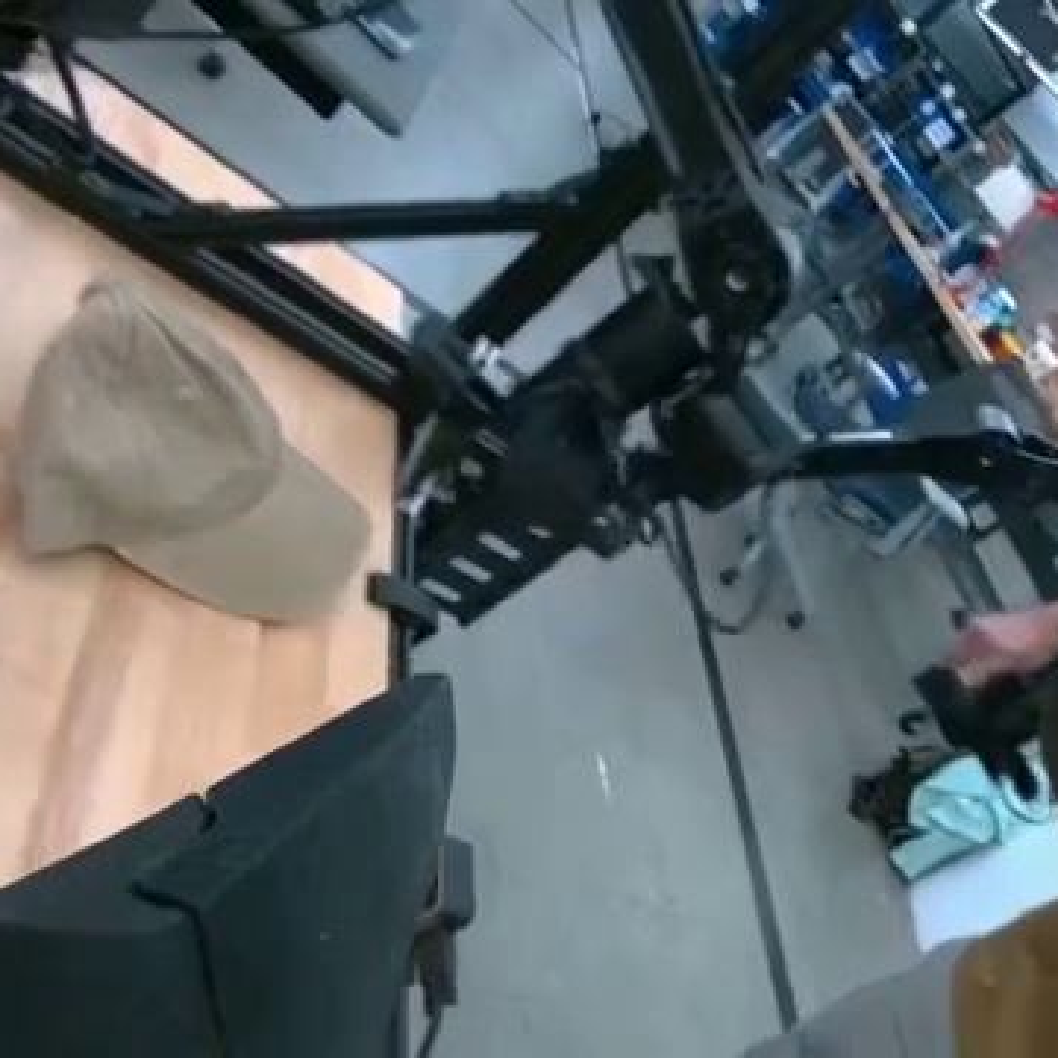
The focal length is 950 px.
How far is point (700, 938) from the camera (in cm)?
224.4
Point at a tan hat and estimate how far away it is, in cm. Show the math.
Location: (154, 456)
Edge pixels: (162, 584), (232, 353)
Size in pixels = √((232 - 162)² + (584 - 353)²) = 241 px
True size ≈ 13.8 cm
Distance = focal length · true size / size in pixels = 950 · 13.8 / 241 = 54.4 cm
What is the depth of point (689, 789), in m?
2.59
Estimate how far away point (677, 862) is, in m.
2.35
